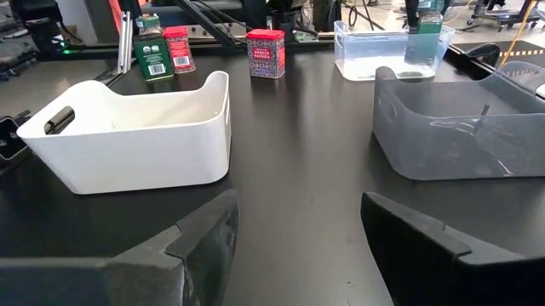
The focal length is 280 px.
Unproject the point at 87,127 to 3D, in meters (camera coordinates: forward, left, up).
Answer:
(0.348, 0.240, 0.035)

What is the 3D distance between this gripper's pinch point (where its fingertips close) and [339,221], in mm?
161

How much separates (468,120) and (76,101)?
16.81 inches

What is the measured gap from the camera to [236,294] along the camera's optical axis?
20.5 centimetres

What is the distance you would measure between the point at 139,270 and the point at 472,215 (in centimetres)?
29.8

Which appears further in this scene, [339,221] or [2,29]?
[2,29]

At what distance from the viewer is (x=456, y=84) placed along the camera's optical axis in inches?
14.19

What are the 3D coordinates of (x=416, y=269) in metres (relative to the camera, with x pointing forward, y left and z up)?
(0.069, -0.035, -0.029)

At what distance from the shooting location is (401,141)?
283 mm

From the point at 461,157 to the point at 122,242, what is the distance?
1.091ft

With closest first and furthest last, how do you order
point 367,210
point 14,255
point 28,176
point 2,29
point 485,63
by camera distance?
point 367,210
point 14,255
point 28,176
point 485,63
point 2,29

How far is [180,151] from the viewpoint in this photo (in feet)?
0.87

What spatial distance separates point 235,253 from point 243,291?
34 millimetres

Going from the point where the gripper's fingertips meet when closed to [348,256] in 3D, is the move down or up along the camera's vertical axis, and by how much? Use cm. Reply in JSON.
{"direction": "down", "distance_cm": 6.5}

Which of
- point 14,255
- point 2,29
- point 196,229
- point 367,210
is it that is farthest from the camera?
point 2,29

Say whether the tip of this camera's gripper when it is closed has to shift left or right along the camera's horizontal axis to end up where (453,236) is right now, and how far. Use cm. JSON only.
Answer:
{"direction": "right", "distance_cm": 3.2}

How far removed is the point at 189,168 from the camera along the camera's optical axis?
0.28 meters

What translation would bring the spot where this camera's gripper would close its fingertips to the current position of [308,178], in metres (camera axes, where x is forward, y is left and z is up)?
(0.198, -0.025, -0.007)

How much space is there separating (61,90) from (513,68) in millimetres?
751

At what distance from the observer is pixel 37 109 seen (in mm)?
477

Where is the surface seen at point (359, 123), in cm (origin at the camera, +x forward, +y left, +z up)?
(40.1, -12.0, 4.6)

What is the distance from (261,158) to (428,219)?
0.27 metres

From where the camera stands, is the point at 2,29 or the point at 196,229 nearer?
the point at 196,229

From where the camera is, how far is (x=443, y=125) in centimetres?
24.8

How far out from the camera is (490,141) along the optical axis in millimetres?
260

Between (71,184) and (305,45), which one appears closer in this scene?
(71,184)

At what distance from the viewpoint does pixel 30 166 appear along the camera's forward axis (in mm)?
345
